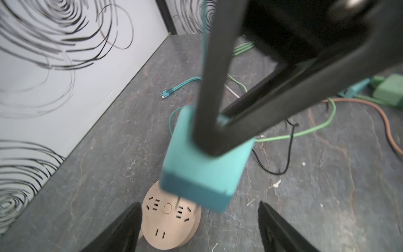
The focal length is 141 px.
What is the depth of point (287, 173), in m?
0.234
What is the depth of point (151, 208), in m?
0.240
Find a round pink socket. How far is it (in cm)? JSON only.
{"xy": [166, 227], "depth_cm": 21.9}
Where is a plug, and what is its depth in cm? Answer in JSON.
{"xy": [203, 166], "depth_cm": 7.0}
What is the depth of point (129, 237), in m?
0.078
